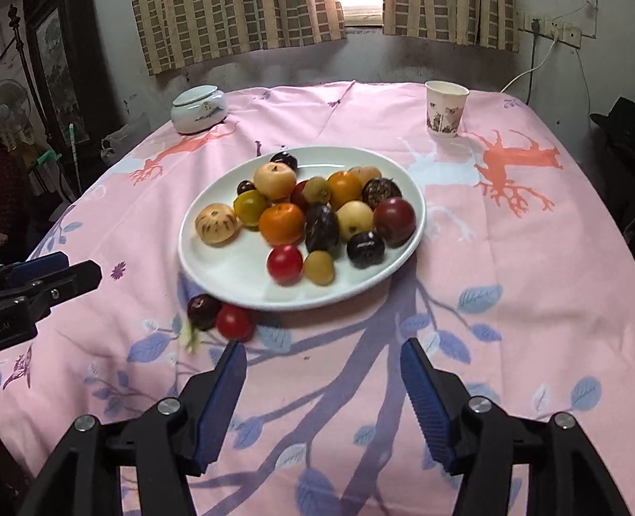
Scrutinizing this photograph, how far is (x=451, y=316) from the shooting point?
0.762 feet

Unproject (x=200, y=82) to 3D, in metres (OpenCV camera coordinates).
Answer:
(-0.549, -0.824, 1.200)

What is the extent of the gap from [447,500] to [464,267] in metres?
0.198

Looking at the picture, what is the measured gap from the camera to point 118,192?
1.545 feet

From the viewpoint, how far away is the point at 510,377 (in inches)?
7.21

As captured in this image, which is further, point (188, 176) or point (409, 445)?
point (188, 176)

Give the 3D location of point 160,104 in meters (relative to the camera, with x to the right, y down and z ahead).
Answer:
(-0.816, -0.800, 1.314)

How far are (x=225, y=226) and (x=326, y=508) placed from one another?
266 mm

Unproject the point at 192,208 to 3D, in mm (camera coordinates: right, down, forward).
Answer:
(-144, -58, 334)

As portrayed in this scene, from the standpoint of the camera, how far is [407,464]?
16.0 centimetres

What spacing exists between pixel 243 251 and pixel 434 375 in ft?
0.823

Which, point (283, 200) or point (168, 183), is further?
point (168, 183)

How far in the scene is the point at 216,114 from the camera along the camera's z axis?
608 millimetres

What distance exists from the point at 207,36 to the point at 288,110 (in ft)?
2.831

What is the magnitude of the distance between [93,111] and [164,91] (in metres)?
0.469

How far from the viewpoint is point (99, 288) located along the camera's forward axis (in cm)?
31.2

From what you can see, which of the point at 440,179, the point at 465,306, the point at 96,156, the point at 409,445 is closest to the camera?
the point at 409,445

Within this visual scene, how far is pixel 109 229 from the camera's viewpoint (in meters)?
0.394

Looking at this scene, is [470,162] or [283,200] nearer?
[283,200]

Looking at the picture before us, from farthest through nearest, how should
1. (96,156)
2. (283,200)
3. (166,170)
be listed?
(96,156) > (166,170) > (283,200)

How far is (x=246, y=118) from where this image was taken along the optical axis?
604mm

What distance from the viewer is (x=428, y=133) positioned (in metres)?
0.458

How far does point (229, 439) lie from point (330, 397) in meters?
0.080
